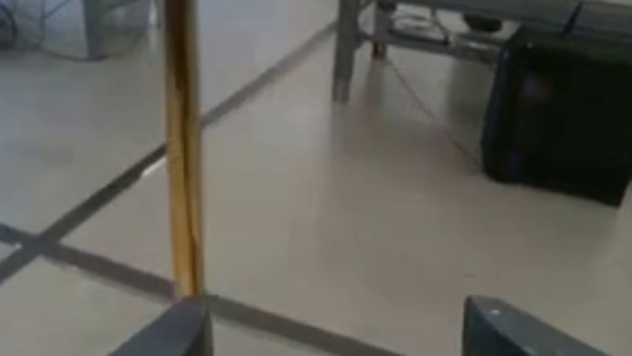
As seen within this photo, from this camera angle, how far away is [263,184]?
234.6 cm

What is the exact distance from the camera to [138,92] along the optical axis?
2.933m

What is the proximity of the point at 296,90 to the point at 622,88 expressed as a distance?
133.7 centimetres

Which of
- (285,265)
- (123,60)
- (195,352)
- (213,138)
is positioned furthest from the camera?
(123,60)

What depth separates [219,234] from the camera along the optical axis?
2.077 m

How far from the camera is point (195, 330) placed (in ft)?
0.296

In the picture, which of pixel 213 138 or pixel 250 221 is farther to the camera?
pixel 213 138

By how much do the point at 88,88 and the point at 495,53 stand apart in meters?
1.639

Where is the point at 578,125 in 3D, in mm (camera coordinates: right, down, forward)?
(807, -160, 2235)

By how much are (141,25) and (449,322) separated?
2419 millimetres

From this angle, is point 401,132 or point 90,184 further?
point 401,132

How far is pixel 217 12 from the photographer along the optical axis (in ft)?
12.767

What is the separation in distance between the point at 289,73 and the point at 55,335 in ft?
6.002

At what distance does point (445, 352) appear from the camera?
1692 millimetres

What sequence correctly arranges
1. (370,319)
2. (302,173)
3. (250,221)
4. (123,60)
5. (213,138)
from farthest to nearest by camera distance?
(123,60) → (213,138) → (302,173) → (250,221) → (370,319)

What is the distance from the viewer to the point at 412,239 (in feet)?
6.912

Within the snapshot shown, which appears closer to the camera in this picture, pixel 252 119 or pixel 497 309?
pixel 497 309

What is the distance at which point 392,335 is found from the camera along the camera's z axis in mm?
1737

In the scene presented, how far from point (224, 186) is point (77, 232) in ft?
1.642

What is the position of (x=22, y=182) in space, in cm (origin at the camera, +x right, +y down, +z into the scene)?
(-95.5, 1.5, 227.1)

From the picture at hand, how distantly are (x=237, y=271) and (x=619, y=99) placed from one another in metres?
1.239

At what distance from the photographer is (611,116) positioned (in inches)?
86.08

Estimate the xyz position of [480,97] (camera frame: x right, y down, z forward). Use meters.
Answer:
(0.686, -0.338, 3.046)
